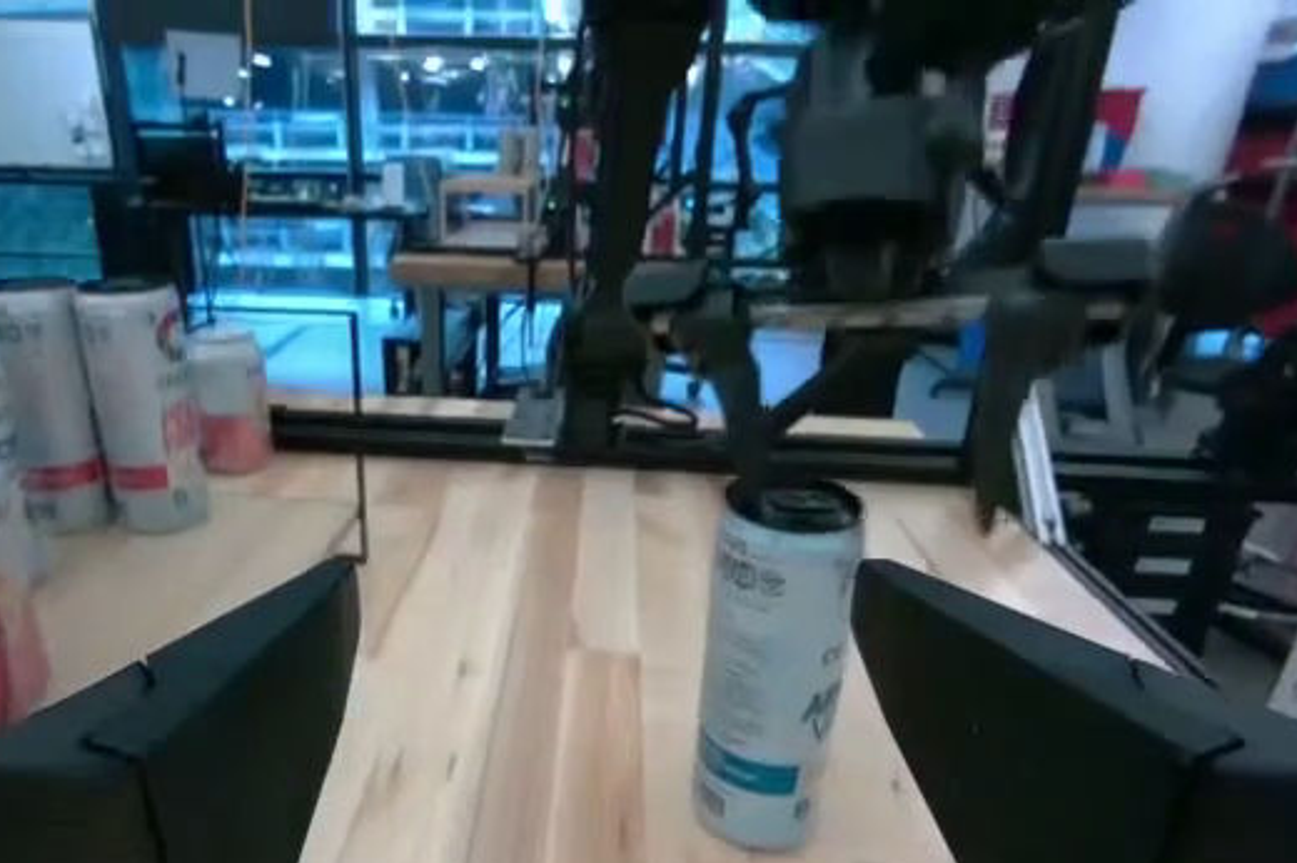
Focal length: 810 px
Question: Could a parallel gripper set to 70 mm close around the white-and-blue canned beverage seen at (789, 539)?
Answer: Yes

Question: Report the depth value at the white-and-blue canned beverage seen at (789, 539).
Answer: 296 mm or so.

